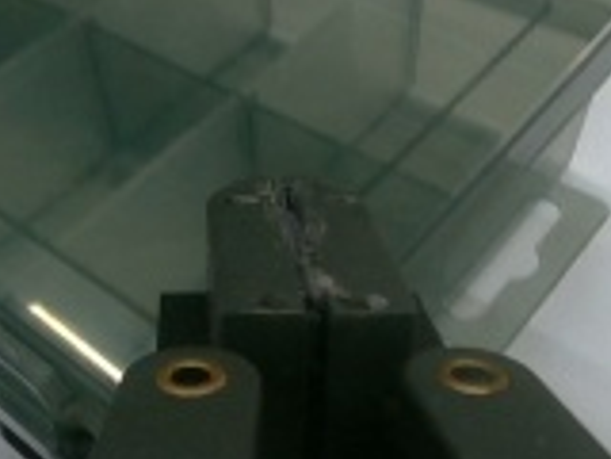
What's the as-the-crow-flies distance from the spot at (139, 219) to the spot at (479, 288)? [mm] Answer in JSON.
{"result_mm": 60}
Estimate how far from the lens the spot at (315, 86) is. [mm] Answer in JSON.
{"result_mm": 183}
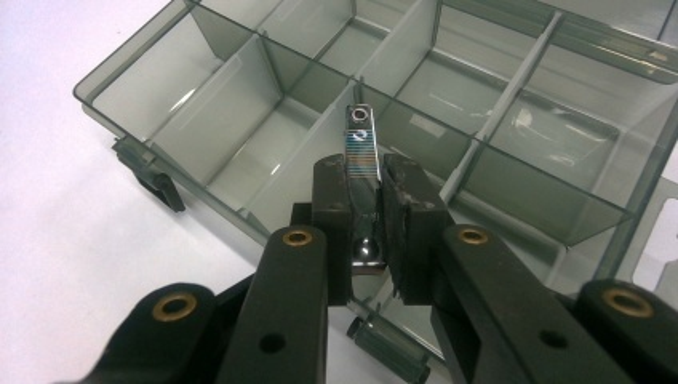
What's the as-the-crow-flies distance from the spot at (31, 292) to the spot at (410, 292)? [mm] Answer in JSON.
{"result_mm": 171}
Estimate how far from the lens the spot at (410, 292) is. [mm] Answer in JSON.
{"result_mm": 83}
